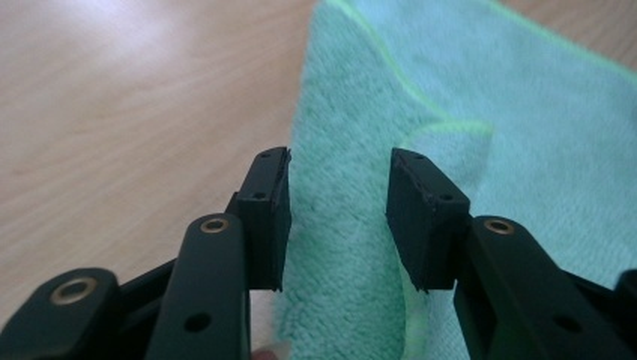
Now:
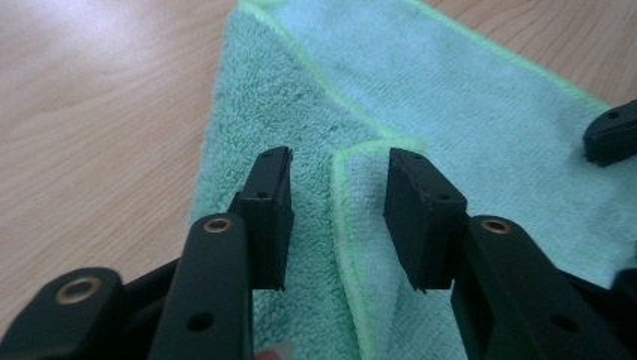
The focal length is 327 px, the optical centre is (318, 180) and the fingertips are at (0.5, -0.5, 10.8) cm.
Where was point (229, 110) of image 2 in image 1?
[319, 98]
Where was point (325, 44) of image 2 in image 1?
[403, 36]
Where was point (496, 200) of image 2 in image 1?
[575, 187]
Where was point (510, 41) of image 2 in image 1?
[579, 37]
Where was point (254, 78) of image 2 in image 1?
[343, 71]
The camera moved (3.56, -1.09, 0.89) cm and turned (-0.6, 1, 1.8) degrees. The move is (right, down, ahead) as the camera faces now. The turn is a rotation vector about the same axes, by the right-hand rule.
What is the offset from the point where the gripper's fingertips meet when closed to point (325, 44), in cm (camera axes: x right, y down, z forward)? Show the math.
In image 1: (403, 36)
Lens distortion: small
Without the rotation = (403, 36) rotated by (0.6, -1, -1.8) degrees = (393, 30)
Disparity in x = 393 - 325 = 68 px
Pixels from centre = 393 - 318 = 75 px
Depth = (focal length * move right - pixels from centre * move ahead) / disparity = (327 * 3.56 - 75 * 0.89) / 68 = (1164.12 - 66.75) / 68 = 1097.37 / 68 = 16.1 cm
Right of the camera = (x - centre x) * depth / focal length = (325 - 318) * 16.1 / 327 = 0.3 cm
Down from the camera = (y - centre y) * depth / focal length = (44 - 180) * 16.1 / 327 = -6.7 cm
From the fingertips = (right, down, depth) - fingertips = (0.3, -6.7, 16.1) - (0.5, -0.5, 10.8) = (-0.2, -6.2, 5.3) cm
Between the fingers? no
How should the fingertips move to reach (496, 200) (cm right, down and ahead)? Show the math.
In image 1: (575, 187)
Lens distortion: small
Without the rotation = (575, 187) rotated by (0.6, -1, -1.8) degrees = (566, 176)
Disparity in x = 566 - 496 = 70 px
Pixels from centre = 566 - 318 = 248 px
Depth = (focal length * move right - pixels from centre * move ahead) / disparity = (327 * 3.56 - 248 * 0.89) / 70 = (1164.12 - 220.72) / 70 = 943.4 / 70 = 13.5 cm
Right of the camera = (x - centre x) * depth / focal length = (496 - 318) * 13.5 / 327 = 7.3 cm
Down from the camera = (y - centre y) * depth / focal length = (200 - 180) * 13.5 / 327 = 0.8 cm
From the fingertips = (right, down, depth) - fingertips = (7.3, 0.8, 13.5) - (0.5, -0.5, 10.8) = (6.8, 1.3, 2.7) cm
Between the fingers? no
